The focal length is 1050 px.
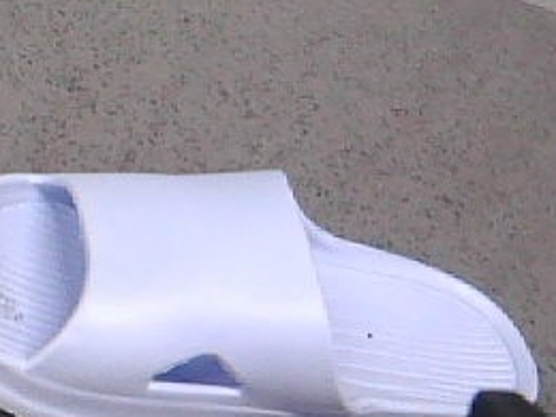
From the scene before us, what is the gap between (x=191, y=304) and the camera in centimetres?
31.8

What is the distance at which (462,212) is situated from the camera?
52.3cm

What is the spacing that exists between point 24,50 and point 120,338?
0.602 ft

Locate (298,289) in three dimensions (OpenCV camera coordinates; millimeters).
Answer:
(6, 25, 331)

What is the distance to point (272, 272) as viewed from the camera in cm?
33.2

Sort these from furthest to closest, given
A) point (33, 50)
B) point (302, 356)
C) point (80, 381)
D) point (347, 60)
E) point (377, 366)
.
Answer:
1. point (347, 60)
2. point (33, 50)
3. point (377, 366)
4. point (302, 356)
5. point (80, 381)

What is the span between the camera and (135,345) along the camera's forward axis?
309 millimetres

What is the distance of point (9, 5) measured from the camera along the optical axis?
0.46m

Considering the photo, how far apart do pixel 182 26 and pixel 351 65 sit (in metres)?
0.10

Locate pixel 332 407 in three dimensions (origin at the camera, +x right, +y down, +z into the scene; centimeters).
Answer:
(1.7, 6.3, 34.2)

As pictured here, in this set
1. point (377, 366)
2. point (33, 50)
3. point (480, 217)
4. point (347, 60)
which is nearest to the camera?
point (377, 366)

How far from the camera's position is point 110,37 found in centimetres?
48.1

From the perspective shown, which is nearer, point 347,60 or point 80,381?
point 80,381

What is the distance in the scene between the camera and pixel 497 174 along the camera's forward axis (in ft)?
1.86

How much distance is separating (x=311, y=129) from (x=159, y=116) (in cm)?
8.6

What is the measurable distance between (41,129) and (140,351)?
0.456 feet

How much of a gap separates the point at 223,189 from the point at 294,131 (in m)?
0.15

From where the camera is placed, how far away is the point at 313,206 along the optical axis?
467 mm

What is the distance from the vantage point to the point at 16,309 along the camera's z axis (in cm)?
32.3

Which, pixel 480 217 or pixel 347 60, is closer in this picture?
pixel 480 217

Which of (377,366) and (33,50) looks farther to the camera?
(33,50)

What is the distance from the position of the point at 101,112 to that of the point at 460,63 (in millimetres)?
275

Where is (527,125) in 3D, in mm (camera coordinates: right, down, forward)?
(144, -49, 622)
